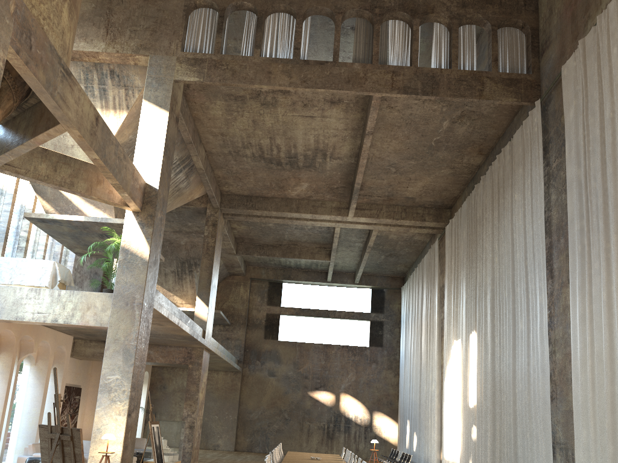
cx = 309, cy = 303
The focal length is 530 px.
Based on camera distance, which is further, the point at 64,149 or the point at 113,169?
the point at 64,149

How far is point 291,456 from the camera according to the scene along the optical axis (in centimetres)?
1459

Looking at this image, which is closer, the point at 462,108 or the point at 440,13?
the point at 440,13

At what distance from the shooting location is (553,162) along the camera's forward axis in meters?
10.7

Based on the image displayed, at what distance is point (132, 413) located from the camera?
10.3 meters

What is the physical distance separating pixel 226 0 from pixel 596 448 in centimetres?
1166

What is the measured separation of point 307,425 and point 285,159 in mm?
14711

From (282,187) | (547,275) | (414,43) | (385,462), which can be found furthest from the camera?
(385,462)

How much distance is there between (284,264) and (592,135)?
1912 cm

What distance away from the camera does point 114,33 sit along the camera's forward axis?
11779mm

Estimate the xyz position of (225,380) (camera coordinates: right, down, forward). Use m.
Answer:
(-4.17, 3.85, 26.48)

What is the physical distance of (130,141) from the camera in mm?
13327

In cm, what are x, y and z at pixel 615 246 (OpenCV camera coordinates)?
(453, -84, 785)

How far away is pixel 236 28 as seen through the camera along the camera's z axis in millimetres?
16684

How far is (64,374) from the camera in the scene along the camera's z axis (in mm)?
16624

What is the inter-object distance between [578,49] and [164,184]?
8.37 metres

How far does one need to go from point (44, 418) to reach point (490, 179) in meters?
14.7

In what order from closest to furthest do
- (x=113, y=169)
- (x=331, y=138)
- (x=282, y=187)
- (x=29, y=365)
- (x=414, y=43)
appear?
(x=113, y=169)
(x=414, y=43)
(x=331, y=138)
(x=282, y=187)
(x=29, y=365)

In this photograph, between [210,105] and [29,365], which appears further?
[29,365]

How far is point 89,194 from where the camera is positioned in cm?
1021

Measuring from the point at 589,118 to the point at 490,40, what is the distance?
158 inches

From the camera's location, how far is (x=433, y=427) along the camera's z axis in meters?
18.4

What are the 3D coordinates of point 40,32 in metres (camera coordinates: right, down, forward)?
(-3.36, -3.40, 6.65)
